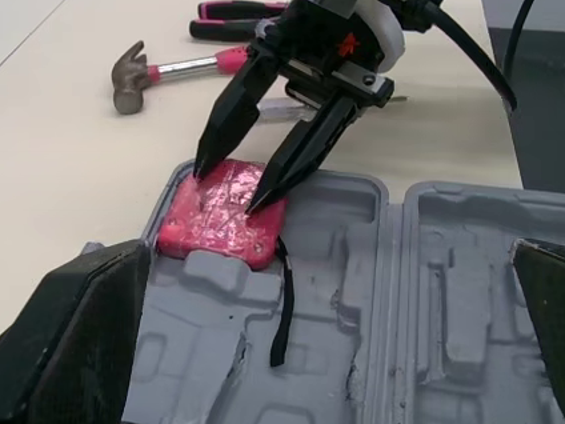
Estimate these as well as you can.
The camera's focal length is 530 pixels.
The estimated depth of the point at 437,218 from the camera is 27.2 centimetres.
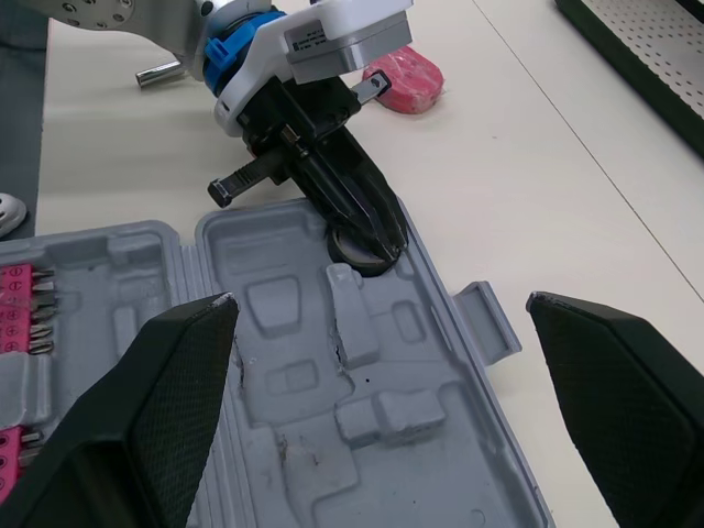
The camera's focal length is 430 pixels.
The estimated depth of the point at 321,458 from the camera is 18.7 centimetres.
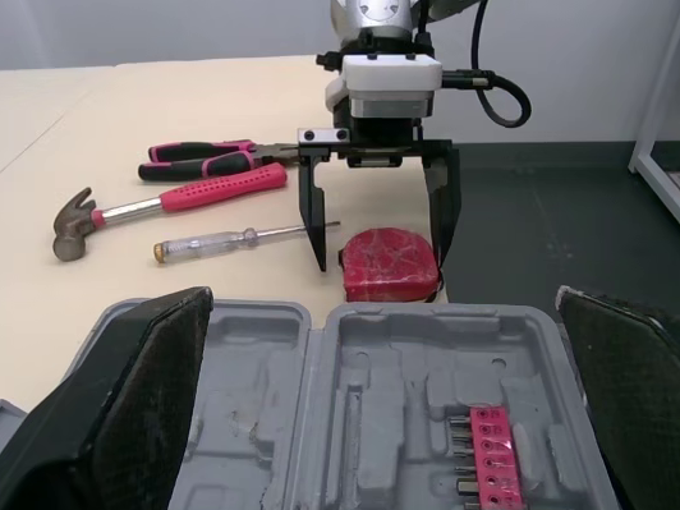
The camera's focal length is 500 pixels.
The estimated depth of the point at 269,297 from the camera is 31.5 centimetres.
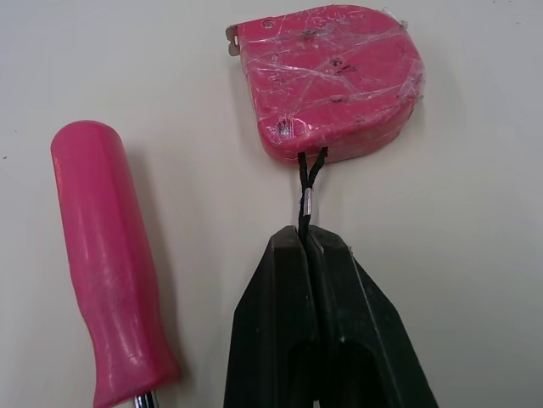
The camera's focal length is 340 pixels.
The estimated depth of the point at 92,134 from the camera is 10.4 centimetres.
